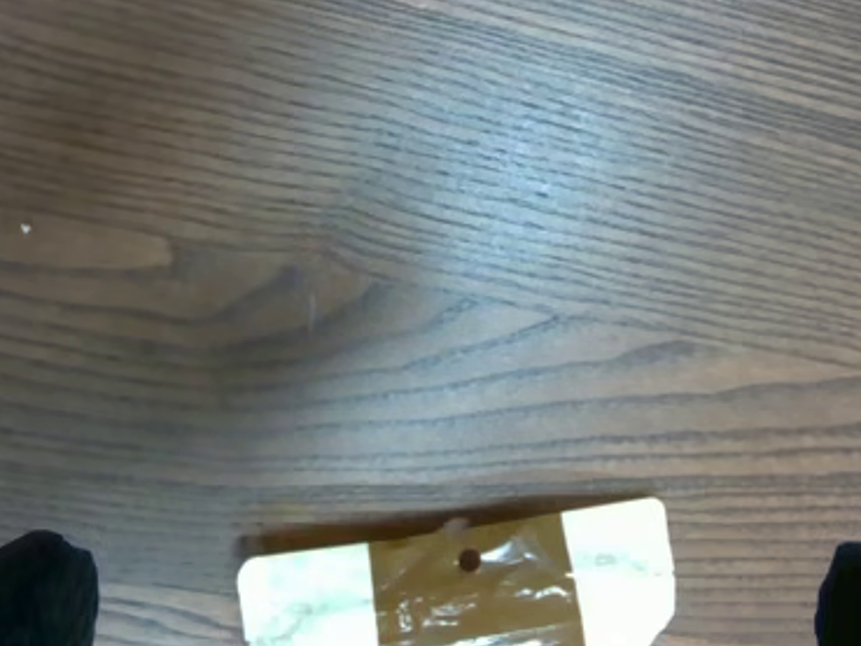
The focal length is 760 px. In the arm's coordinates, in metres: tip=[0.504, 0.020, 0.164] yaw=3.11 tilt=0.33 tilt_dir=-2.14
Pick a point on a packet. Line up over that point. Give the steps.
Packet: pixel (477, 626)
Going straight down, the gripper lands at: (358, 324)
Offset right in the picture ≈ 0.038 m
Offset up in the picture ≈ -0.105 m
Picture right, in the arm's axes = (cos(yaw), sin(yaw)) = (cos(3.11), sin(3.11)) = (-1.000, 0.032)
Picture up, in the arm's axes = (-sin(yaw), cos(yaw)) = (-0.032, -1.000)
Move = offset right × picture right + offset up × picture up = 0.038 × (-1.000, 0.032) + (-0.105) × (-0.032, -1.000) = (-0.035, 0.106) m
New position = tip + move = (0.504, 0.020) + (-0.035, 0.106) = (0.469, 0.126) m
Distance to move = √((-0.035)² + 0.106²) = 0.112 m
Lined up already (within 0.02 m)? 0.112 ≥ 0.02, so no
